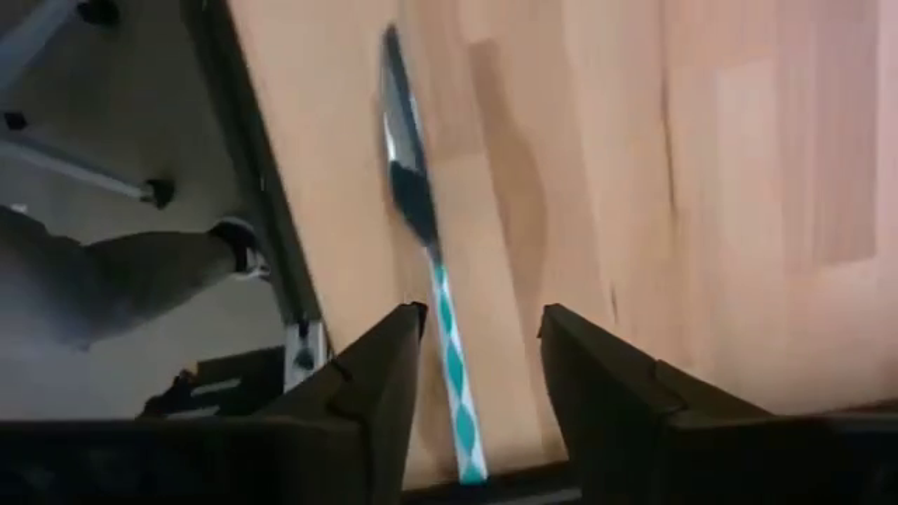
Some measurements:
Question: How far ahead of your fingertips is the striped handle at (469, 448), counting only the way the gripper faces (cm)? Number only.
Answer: 10

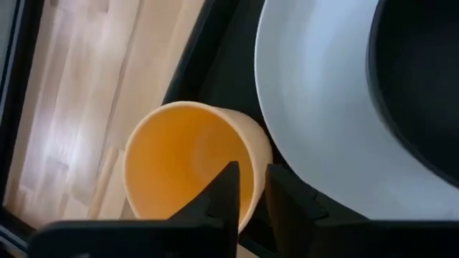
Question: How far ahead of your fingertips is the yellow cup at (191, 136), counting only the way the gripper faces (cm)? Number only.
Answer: 9

